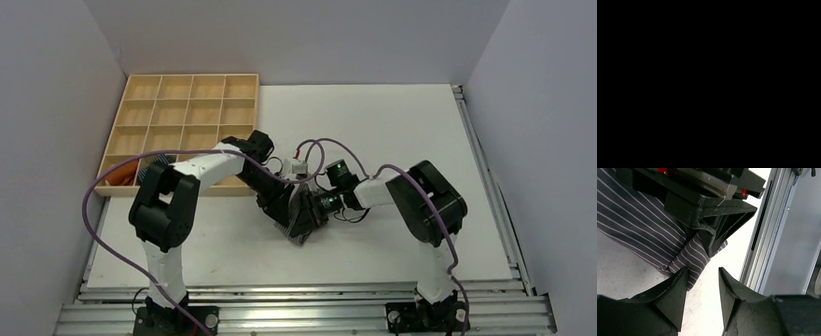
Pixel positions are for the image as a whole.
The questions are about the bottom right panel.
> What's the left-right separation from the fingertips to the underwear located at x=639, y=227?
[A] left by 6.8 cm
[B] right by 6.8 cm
[A]
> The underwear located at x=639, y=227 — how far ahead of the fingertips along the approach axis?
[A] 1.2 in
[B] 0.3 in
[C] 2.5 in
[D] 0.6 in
[A]
